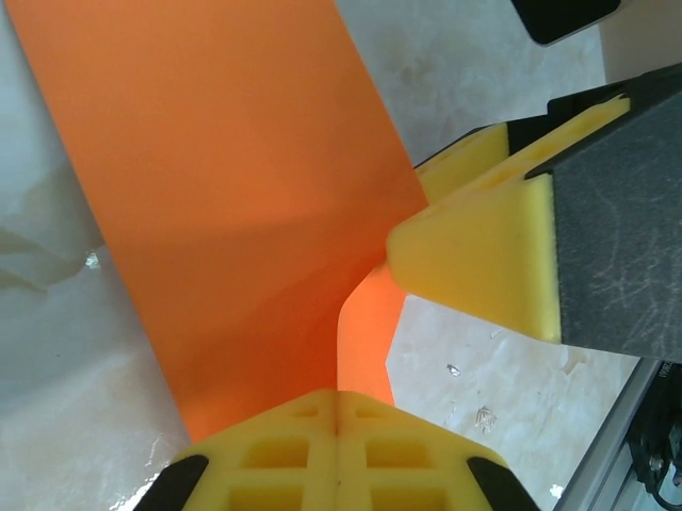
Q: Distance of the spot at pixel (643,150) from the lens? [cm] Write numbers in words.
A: seven centimetres
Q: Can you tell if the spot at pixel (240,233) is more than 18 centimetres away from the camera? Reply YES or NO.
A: NO
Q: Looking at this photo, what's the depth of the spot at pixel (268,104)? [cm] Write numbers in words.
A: fifteen centimetres
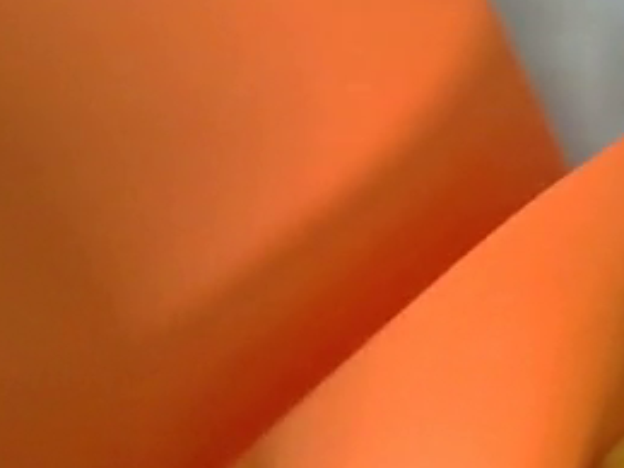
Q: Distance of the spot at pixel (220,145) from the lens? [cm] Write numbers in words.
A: ten centimetres
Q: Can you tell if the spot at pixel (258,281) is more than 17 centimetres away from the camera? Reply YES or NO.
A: NO
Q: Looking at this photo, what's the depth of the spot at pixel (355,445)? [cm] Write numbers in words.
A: eleven centimetres
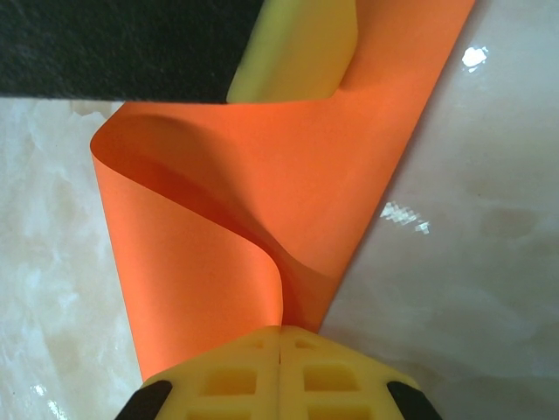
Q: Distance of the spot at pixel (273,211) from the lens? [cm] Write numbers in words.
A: ten centimetres
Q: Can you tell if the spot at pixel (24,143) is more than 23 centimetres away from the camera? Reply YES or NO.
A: NO
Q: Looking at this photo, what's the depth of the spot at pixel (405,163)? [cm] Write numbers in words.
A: eight centimetres
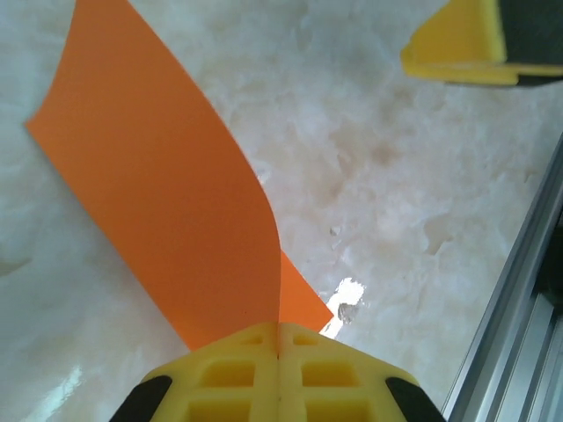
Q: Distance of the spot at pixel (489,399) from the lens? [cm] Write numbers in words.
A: twenty-seven centimetres
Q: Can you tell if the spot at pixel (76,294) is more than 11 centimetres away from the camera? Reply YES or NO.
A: YES
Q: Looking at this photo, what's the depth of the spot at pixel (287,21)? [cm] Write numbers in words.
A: twenty-nine centimetres
